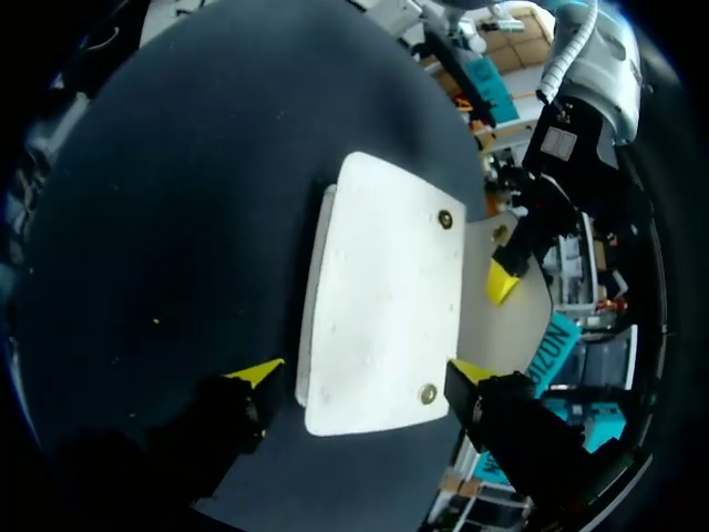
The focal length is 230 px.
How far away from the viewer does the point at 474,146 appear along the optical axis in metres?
0.574

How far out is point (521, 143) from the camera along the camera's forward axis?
246.8 cm

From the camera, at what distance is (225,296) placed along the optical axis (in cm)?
14.0

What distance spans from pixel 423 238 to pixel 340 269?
7.4 centimetres

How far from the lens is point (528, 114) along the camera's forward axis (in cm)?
202.4

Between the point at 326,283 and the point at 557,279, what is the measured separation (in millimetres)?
2634

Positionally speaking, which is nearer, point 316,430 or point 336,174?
point 316,430

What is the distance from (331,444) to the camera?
19.1cm

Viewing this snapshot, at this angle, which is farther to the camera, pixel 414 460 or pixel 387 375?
pixel 414 460

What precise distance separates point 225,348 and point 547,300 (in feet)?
0.792

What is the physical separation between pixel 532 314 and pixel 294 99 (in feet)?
0.953

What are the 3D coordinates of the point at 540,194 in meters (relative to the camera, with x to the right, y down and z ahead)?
(0.132, -0.062, 0.135)

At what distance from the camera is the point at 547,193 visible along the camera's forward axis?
5.07 inches

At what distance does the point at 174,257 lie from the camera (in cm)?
11.4

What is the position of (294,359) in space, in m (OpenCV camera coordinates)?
(-0.058, 0.067, 0.174)

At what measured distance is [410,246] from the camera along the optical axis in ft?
0.558

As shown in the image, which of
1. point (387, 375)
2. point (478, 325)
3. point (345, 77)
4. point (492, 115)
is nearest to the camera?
point (387, 375)

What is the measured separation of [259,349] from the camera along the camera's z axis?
6.09 inches

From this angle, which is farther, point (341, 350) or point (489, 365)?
point (489, 365)

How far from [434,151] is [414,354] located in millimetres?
356

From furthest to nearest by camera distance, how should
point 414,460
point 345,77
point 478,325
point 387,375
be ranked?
point 414,460 → point 345,77 → point 478,325 → point 387,375

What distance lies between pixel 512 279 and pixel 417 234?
9.1 centimetres

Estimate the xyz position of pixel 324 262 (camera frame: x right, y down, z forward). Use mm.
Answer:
(-25, -8, 136)
